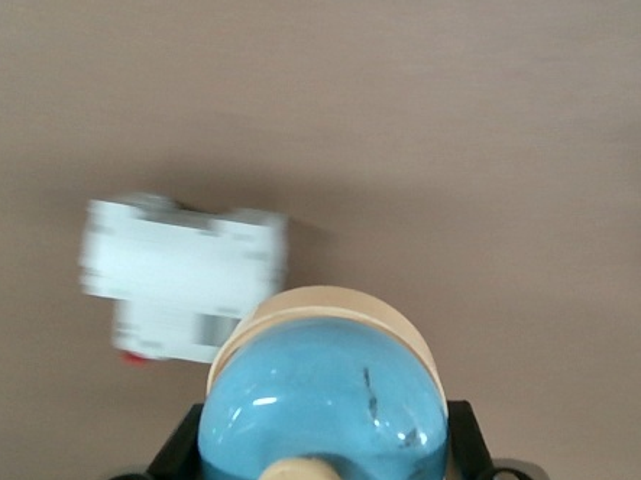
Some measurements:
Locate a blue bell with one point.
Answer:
<323, 444>
